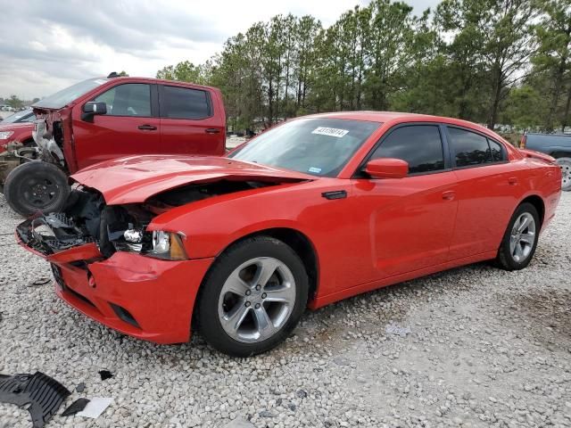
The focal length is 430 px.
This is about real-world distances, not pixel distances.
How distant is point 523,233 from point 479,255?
845 millimetres

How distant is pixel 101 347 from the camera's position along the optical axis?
2.64 meters

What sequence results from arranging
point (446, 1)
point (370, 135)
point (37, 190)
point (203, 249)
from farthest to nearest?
point (446, 1), point (37, 190), point (370, 135), point (203, 249)

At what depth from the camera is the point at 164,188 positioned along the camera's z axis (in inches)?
92.8

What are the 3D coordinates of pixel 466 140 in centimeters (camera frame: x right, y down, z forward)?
(163, -66, 386)

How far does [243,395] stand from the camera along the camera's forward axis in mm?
2266

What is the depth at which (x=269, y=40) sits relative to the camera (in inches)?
1455

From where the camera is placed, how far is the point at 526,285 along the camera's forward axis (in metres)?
4.09

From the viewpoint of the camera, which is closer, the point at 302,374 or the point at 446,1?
the point at 302,374

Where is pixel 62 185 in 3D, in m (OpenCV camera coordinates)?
(-2.94, -0.37, 5.62)

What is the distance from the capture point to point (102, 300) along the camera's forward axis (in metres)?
2.34

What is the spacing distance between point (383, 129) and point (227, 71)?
37862 mm

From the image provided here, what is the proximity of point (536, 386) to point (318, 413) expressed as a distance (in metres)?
1.33

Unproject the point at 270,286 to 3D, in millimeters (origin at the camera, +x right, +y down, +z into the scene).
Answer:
(-91, 452, 2654)

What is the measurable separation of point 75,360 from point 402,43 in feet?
99.2

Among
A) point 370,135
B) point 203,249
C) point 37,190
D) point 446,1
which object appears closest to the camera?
point 203,249

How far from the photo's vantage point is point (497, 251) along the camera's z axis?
4254mm

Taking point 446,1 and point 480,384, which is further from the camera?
point 446,1

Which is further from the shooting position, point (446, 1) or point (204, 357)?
point (446, 1)

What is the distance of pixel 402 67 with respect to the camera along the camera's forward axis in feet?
89.9

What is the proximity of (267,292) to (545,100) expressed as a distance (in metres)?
24.1

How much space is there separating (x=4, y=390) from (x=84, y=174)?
1.47 meters

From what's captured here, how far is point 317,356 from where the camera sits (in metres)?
2.67
